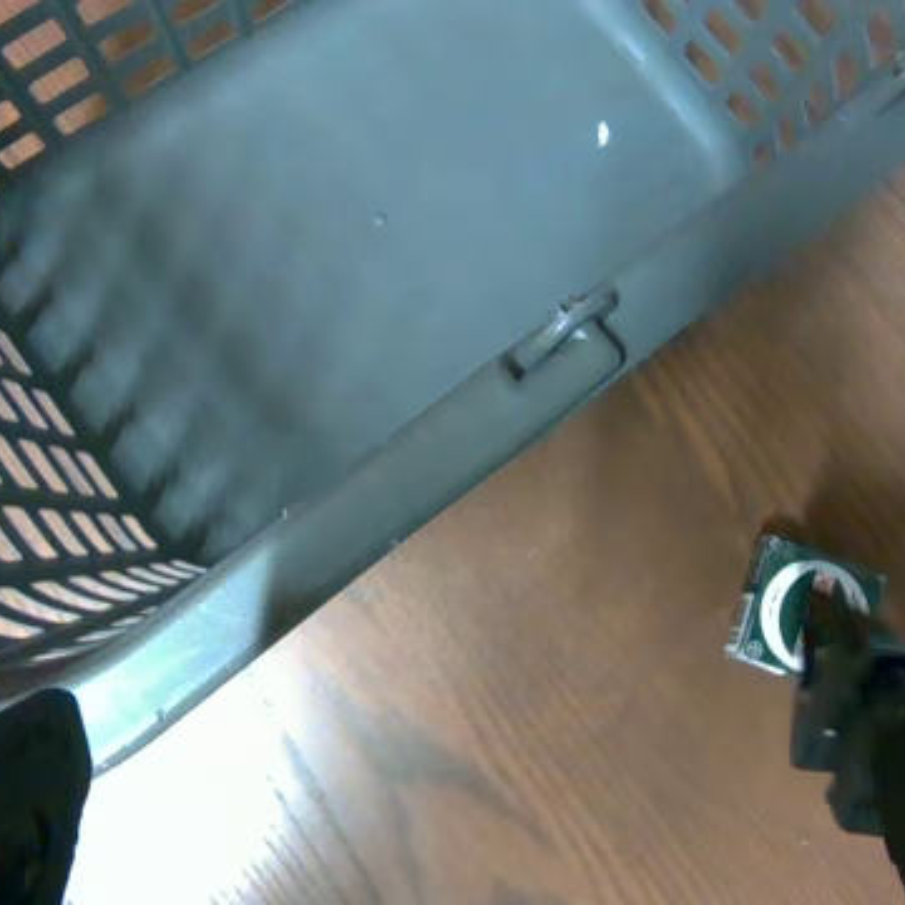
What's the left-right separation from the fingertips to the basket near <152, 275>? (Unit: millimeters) Left: 172 mm.
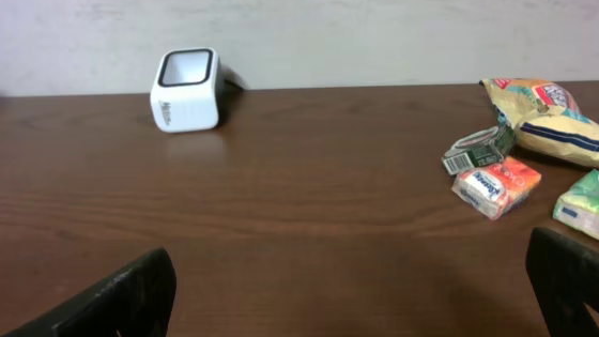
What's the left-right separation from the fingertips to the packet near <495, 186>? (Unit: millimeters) Right: 147 mm.
